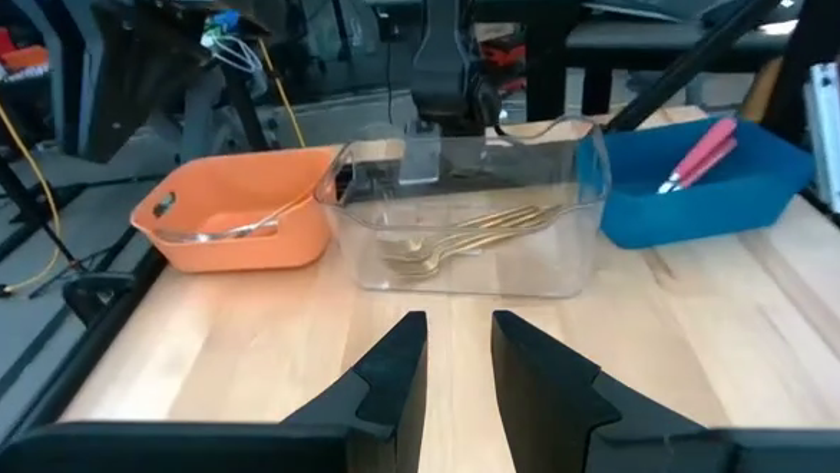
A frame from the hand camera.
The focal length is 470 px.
Query: How far is the blue bin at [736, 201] in front of your fingers, counting only the direction they point?
Result: 0.318m
Query: For the next grasp on the blue bin, shift left or shift right?
Result: Right
